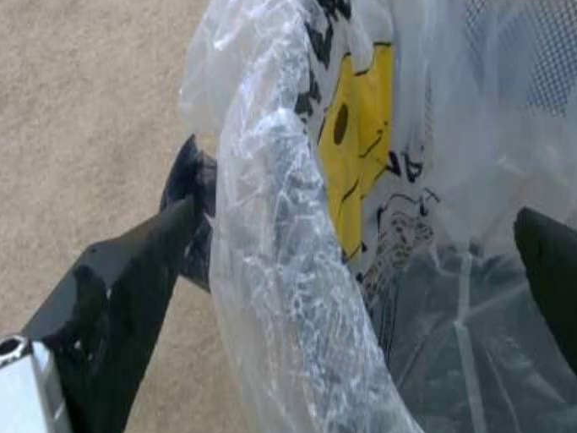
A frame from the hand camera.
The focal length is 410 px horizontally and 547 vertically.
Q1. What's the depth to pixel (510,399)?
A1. 294 mm.

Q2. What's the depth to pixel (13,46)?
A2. 567 mm.

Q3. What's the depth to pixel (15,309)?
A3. 417 mm.

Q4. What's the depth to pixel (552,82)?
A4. 223 mm.

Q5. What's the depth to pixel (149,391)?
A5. 386 mm.

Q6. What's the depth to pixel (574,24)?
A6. 201 mm.

